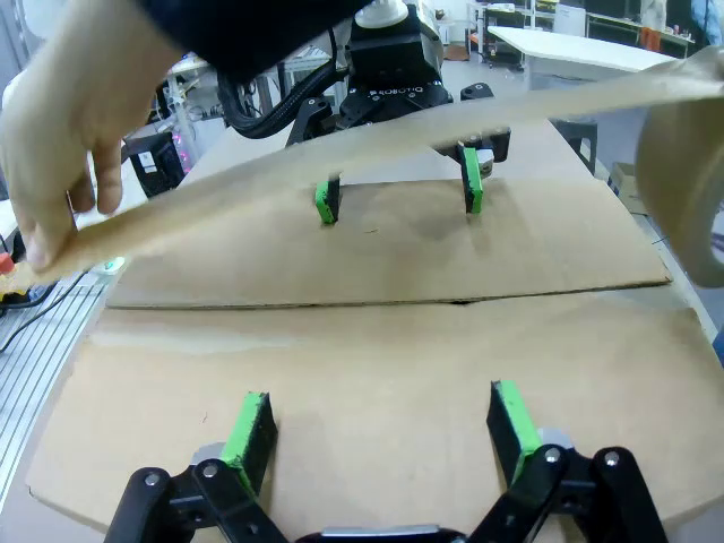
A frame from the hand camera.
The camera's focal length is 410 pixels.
the point at <246, 257> camera distance: 41.1 cm
the point at <556, 71> camera distance: 116.2 cm
straight-line distance the point at <628, 386> to the point at <246, 257>: 37.1 cm
